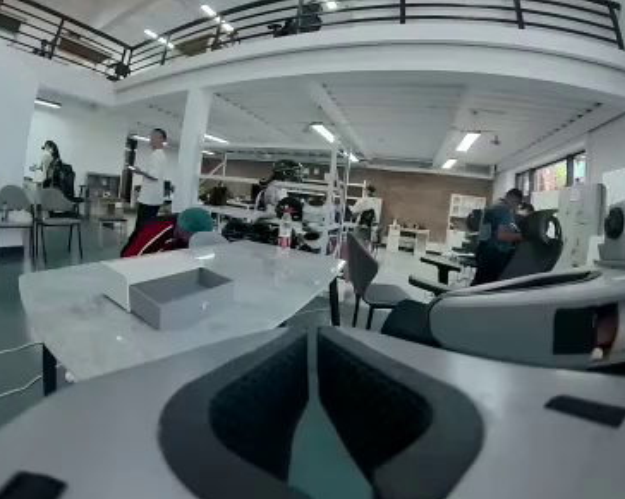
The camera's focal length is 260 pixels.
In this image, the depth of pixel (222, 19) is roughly 2.85 meters.
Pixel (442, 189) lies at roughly 5.60 meters from the camera.
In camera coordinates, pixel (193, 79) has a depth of 2.90 meters.
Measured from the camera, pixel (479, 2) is 1.71 meters away.
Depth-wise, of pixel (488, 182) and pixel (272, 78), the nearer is pixel (272, 78).
